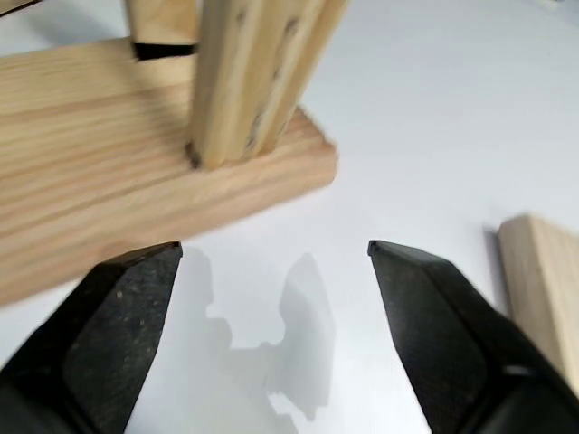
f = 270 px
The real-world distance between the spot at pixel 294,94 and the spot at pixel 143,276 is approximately 90 millimeters.
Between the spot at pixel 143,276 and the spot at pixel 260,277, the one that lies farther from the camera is the spot at pixel 260,277.
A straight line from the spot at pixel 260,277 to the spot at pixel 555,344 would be 123 millimeters long.
